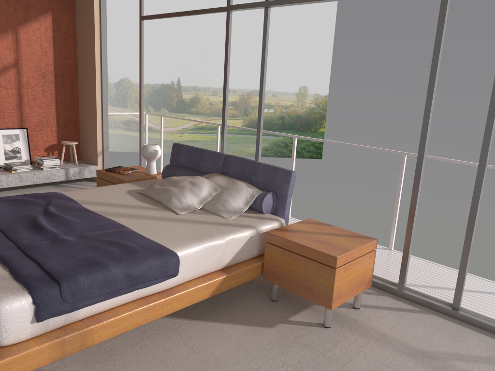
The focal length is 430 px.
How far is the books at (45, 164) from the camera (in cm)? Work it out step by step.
Endpoints: (35, 163), (60, 162)
Actual size ≈ 36.2 cm
Size in pixels = sqrt((60 - 35)^2 + (163 - 162)^2) = 25 px
Distance from the camera = focal length * actual size / size in pixels = 430 * 36.2 / 25 = 622.6 cm
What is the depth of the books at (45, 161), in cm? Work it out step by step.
Endpoints: (34, 161), (60, 161)
Actual size ≈ 38.0 cm
Size in pixels = 60 - 34 = 26 px
Distance from the camera = focal length * actual size / size in pixels = 430 * 38.0 / 26 = 628.5 cm
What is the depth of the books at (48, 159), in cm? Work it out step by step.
Endpoints: (34, 159), (59, 159)
Actual size ≈ 37.4 cm
Size in pixels = 59 - 34 = 25 px
Distance from the camera = focal length * actual size / size in pixels = 430 * 37.4 / 25 = 643.3 cm
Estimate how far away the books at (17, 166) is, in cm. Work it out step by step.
Endpoints: (4, 166), (31, 165)
Actual size ≈ 38.7 cm
Size in pixels = sqrt((31 - 4)^2 + (166 - 165)^2) = 27 px
Distance from the camera = focal length * actual size / size in pixels = 430 * 38.7 / 27 = 616.3 cm
